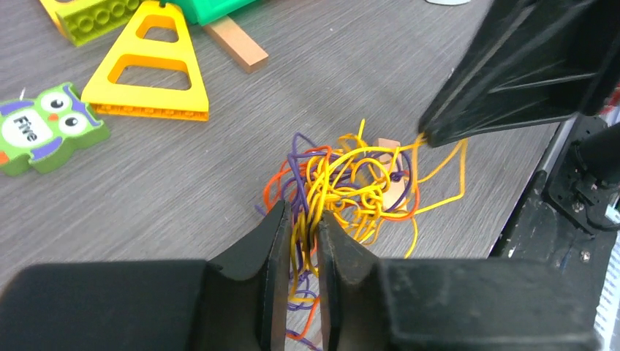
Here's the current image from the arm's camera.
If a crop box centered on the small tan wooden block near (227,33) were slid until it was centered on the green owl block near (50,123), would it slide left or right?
Left.
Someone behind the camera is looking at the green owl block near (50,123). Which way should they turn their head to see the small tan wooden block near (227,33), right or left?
Right.
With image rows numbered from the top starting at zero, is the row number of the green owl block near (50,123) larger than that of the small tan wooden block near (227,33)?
Yes.
